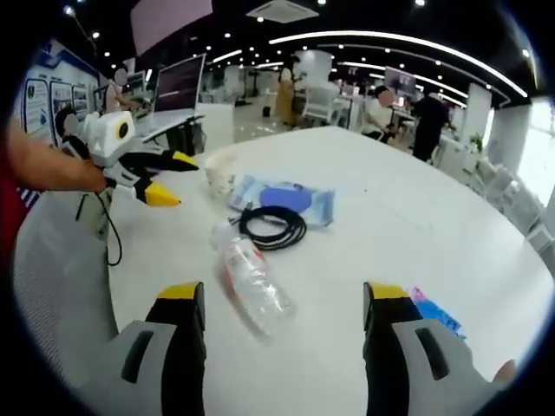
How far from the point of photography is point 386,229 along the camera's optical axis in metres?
0.33

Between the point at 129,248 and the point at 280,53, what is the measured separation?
6161mm

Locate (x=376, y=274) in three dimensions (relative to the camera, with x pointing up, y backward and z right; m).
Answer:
(-0.111, -0.247, 0.150)

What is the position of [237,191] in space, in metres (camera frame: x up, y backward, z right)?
(0.028, -0.389, -0.097)

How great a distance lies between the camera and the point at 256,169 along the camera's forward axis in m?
0.51

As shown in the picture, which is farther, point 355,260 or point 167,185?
point 167,185

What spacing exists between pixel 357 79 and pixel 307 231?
3489 mm

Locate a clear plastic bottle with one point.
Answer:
(252, 289)

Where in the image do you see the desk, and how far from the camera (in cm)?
(416, 216), 36.4 cm

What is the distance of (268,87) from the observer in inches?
185.86

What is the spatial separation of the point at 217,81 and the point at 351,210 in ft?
19.19

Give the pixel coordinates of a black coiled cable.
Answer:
(271, 226)

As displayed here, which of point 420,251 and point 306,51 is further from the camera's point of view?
point 306,51

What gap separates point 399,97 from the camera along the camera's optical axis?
2.25m

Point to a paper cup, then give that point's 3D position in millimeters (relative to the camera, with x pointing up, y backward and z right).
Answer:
[218, 173], at (61, -348, -125)

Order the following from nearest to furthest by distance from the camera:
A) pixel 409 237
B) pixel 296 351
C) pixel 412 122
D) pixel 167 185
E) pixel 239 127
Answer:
pixel 296 351
pixel 409 237
pixel 167 185
pixel 412 122
pixel 239 127

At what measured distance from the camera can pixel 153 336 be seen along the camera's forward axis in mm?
47

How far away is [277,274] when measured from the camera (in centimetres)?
25.2

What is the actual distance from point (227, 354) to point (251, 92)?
6005mm

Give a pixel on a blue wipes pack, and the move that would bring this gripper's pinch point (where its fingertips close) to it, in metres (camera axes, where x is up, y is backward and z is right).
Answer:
(286, 198), offset (0.066, -0.249, -0.002)

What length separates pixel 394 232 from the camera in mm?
322

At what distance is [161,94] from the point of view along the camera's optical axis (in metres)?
0.59
